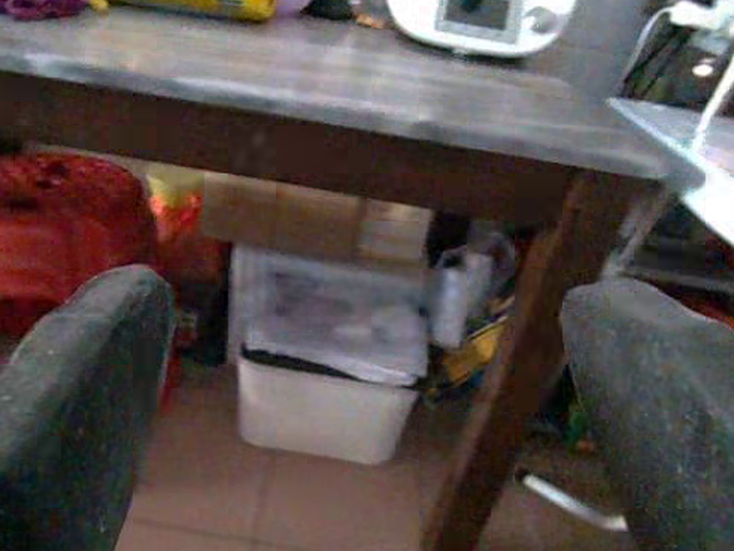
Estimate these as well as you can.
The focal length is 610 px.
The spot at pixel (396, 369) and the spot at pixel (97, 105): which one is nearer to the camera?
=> the spot at pixel (97, 105)
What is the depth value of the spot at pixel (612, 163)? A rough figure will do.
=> about 0.58 meters
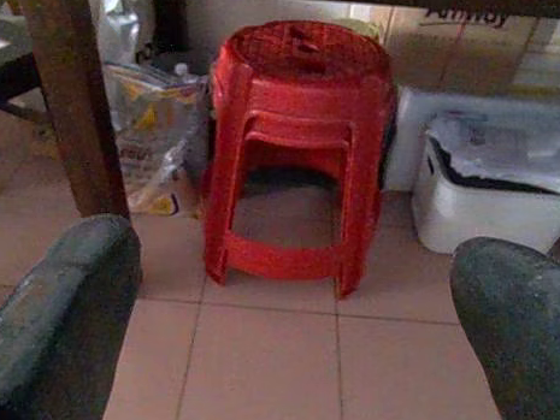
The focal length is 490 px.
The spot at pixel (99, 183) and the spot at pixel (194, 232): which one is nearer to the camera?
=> the spot at pixel (99, 183)
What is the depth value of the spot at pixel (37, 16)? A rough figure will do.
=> about 0.58 meters
